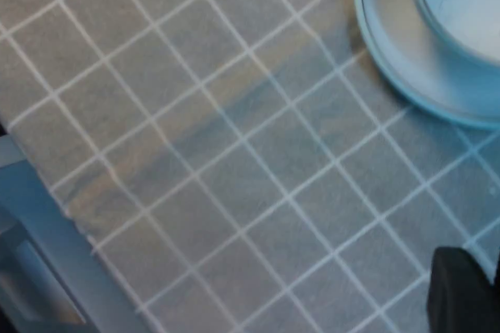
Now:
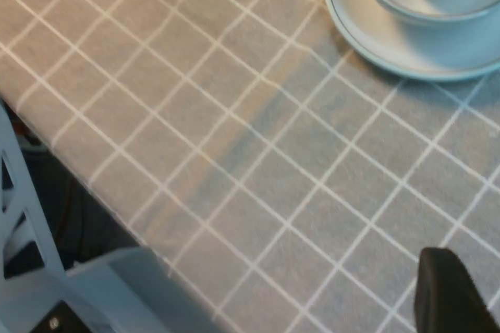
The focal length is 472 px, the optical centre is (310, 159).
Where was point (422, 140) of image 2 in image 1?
[416, 177]
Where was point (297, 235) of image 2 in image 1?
[249, 247]
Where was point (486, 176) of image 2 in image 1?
[471, 233]
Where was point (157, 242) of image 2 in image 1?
[83, 217]
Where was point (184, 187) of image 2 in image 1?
[126, 162]
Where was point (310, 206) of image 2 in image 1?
[271, 221]
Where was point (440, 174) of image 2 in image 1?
[423, 222]
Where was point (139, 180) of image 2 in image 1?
[73, 140]
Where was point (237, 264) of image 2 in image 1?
[174, 263]
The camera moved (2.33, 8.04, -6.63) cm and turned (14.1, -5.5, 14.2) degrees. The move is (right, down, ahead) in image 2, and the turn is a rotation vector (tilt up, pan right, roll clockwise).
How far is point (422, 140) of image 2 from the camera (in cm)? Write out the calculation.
Same point in image 1: (416, 177)
Lens distortion: small
With the camera's turn undone = (416, 177) rotated by (-14.1, 5.5, -14.2) degrees = (485, 263)
Shift in y = 263 - 140 = 123 px
Pixels from centre = 263 - 159 = 104 px
Depth = (focal length * move down - pixels from centre * move ahead) / shift = (472 * 8.04 - 104 * (-6.63)) / 123 = (3794.88 - (-689.52)) / 123 = 4484.4 / 123 = 36.5 cm
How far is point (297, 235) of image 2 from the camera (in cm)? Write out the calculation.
Same point in image 1: (249, 247)
Lens distortion: small
With the camera's turn undone = (249, 247) rotated by (-14.1, 5.5, -14.2) degrees = (332, 382)
Shift in y = 382 - 235 = 147 px
Pixels from centre = 382 - 159 = 223 px
Depth = (focal length * move down - pixels from centre * move ahead) / shift = (472 * 8.04 - 223 * (-6.63)) / 147 = (3794.88 - (-1478.49)) / 147 = 5273.37 / 147 = 35.9 cm
